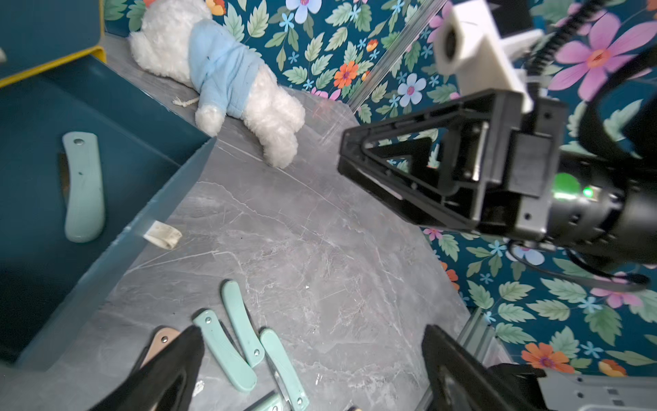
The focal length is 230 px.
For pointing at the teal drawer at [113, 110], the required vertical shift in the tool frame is up.
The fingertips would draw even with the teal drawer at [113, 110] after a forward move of 17.3 centimetres.
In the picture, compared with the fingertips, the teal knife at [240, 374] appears lower.
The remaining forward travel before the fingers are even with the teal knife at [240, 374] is 8.8 centimetres.
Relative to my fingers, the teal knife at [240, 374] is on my left.
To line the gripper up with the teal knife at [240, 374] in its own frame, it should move 8.6 centimetres left and 18.4 centimetres down.
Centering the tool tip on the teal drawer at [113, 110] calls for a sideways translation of 19.6 centimetres left.
